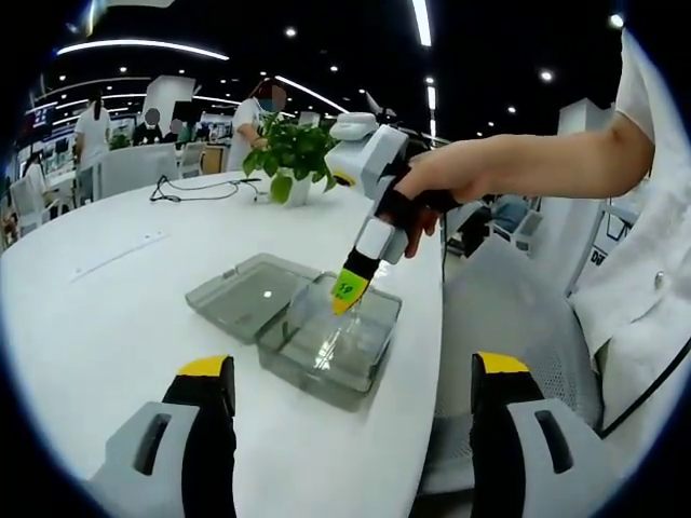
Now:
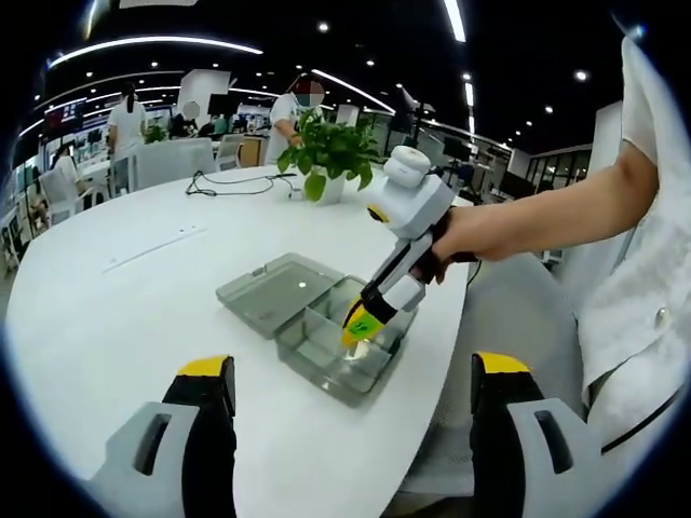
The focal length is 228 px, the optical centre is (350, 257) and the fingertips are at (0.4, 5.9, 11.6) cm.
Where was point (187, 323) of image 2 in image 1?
[157, 332]
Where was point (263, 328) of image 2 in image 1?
[241, 333]
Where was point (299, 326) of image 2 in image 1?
[280, 328]
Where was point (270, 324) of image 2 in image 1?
[248, 328]
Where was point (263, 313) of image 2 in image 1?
[240, 317]
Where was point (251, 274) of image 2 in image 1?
[222, 277]
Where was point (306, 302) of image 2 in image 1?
[285, 302]
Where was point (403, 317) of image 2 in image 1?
[387, 309]
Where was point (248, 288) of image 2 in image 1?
[221, 291]
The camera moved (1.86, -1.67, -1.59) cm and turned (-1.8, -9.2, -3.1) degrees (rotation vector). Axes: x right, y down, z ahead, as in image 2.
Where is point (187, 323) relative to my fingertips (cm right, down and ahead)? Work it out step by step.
Same point in image 1: (157, 332)
Lens distortion: too large to triangulate
Estimated depth ≈ 24.1 cm
Right of the camera ≈ -22.1 cm
Down from the camera ≈ 8.9 cm
From the fingertips = (right, down, depth) - fingertips = (-22.1, 8.9, 24.1) - (0.4, 5.9, 11.6) = (-22.5, 3.0, 12.5) cm
Between the fingers? no
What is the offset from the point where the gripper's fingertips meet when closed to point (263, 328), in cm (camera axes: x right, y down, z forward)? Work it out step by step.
Same point in image 1: (241, 333)
Lens distortion: too large to triangulate
Estimated depth ≈ 23.9 cm
Right of the camera ≈ -9.9 cm
Down from the camera ≈ 8.1 cm
From the fingertips = (right, down, depth) - fingertips = (-9.9, 8.1, 23.9) - (0.4, 5.9, 11.6) = (-10.3, 2.2, 12.3) cm
Between the fingers? no
